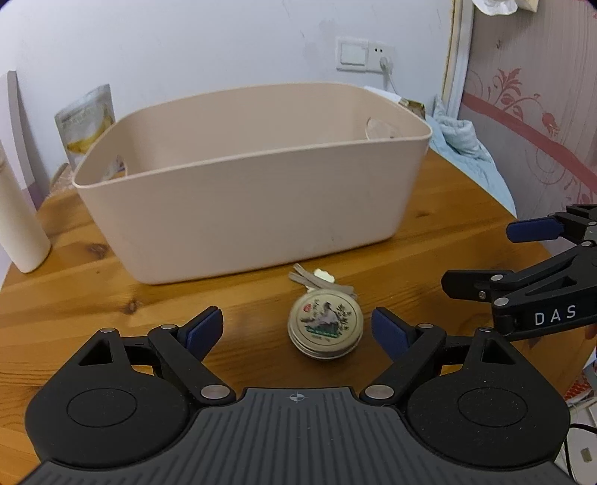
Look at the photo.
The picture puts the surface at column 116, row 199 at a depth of 144 mm.
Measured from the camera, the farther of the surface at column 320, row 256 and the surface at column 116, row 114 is the surface at column 116, row 114.
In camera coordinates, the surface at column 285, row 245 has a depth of 217 mm.
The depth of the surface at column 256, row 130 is 335 mm.
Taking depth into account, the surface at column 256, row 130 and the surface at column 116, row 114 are 413 mm apart.
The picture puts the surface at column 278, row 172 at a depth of 163 mm.
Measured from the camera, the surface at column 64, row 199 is 349 mm away.
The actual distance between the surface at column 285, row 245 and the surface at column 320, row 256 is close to 49 mm.
